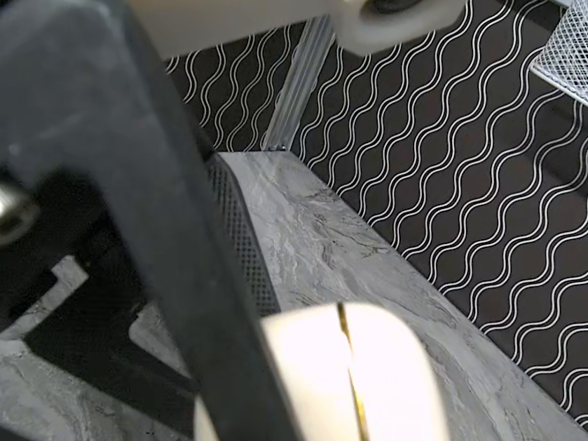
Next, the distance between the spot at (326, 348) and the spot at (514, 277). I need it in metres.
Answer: 0.655 m
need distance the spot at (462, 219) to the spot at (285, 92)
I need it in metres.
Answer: 0.379 m
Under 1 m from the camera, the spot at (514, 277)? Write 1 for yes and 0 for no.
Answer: 1
